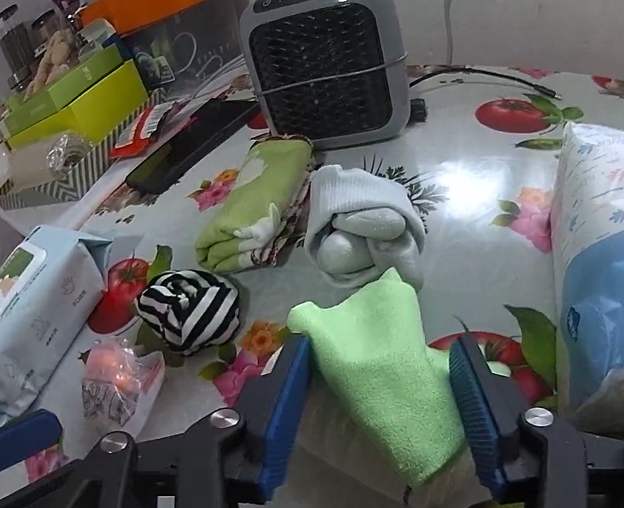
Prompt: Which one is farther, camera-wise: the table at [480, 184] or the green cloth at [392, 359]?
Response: the table

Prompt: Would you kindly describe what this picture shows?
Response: A gripper with blue-padded jaws is at a light green cloth on a table with a fruit and flower print, surrounded by rolled fabric items, packets, a dark phone-like device, boxes and a small appliance with a grille.

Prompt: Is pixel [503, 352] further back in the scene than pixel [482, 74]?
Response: no

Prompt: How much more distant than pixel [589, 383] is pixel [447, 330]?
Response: 77 mm

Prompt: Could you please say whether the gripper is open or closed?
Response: The gripper is open, with its two jaws spread apart.

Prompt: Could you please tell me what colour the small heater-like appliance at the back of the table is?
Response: It is grey with a black grille on the front.

